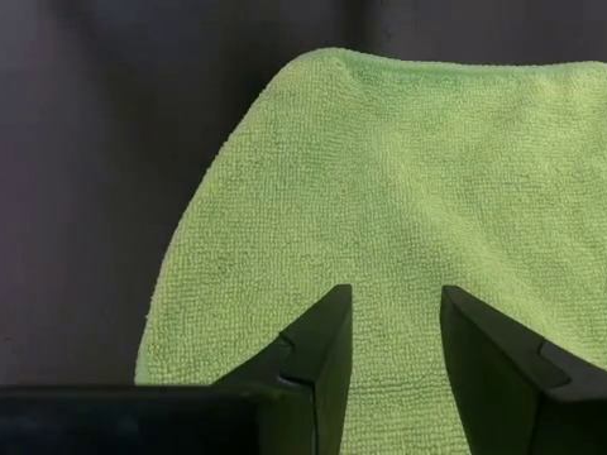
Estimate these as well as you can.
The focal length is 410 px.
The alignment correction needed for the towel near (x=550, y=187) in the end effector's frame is 7 centimeters to the right and 1 centimeter up.
